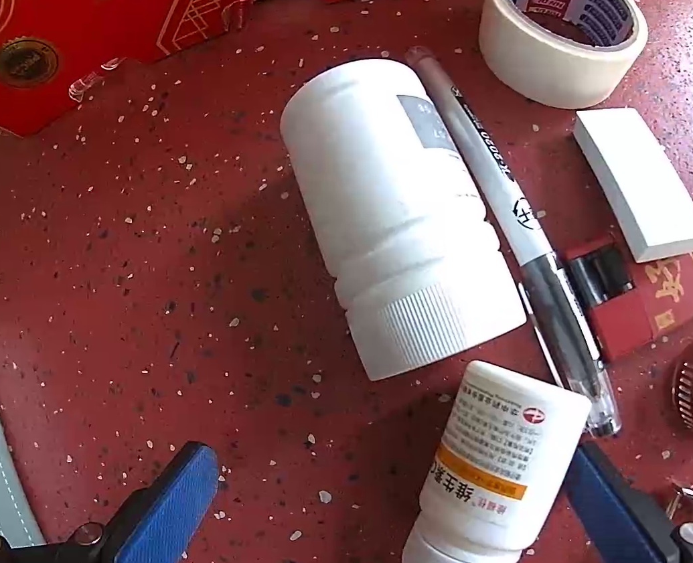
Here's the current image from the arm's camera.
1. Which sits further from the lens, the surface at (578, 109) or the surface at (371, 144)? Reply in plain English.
For the surface at (371, 144) versus the surface at (578, 109), the deeper object is the surface at (578, 109).
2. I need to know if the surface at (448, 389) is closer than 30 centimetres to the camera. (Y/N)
Y
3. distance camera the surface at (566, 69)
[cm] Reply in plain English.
From the lens, the surface at (566, 69) is about 9.5 centimetres away.
